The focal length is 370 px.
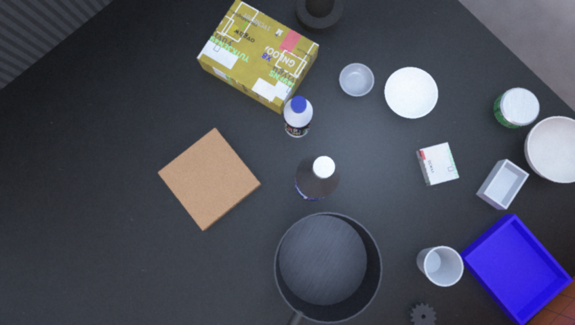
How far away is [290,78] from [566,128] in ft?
1.998

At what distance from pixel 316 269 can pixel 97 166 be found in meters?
0.535

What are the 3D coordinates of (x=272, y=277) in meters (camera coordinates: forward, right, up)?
(0.792, -0.033, -0.246)

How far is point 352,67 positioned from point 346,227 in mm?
360

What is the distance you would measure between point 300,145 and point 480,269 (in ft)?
1.531

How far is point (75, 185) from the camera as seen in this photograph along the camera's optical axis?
82.4cm

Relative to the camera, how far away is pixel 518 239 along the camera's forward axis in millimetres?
795

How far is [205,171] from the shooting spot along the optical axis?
0.797 metres

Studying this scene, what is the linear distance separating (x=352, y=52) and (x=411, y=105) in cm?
18.2

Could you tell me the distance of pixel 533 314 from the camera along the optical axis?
29.28 inches

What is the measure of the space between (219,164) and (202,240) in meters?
0.168

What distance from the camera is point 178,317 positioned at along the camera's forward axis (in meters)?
0.782

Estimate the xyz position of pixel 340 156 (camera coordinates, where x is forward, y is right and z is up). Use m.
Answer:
(0.827, 0.117, 0.013)

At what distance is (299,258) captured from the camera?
79.3 cm

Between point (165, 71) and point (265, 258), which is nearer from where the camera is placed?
point (265, 258)

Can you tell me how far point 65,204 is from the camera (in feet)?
2.684

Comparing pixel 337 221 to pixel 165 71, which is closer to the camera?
pixel 337 221

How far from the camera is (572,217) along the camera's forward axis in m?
0.803

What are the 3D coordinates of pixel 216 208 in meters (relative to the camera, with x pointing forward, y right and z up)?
(0.785, -0.150, -0.097)

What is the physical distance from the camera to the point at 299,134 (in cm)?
80.3
